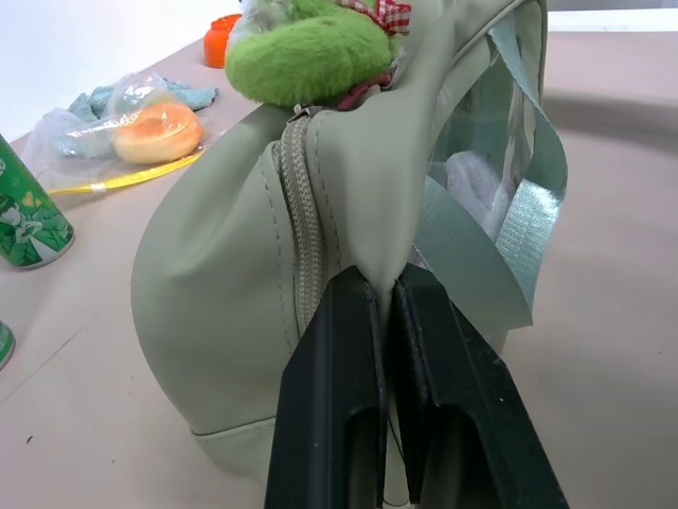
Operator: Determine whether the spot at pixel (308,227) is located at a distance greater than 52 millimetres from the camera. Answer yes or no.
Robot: yes
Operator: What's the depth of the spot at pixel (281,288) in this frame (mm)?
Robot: 104 millimetres
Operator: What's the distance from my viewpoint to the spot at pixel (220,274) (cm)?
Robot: 10.2 centimetres
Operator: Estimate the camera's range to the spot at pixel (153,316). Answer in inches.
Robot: 4.2 inches
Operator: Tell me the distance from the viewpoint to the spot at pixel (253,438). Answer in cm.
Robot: 12.8 centimetres
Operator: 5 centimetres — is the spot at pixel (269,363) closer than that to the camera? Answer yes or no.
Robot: no
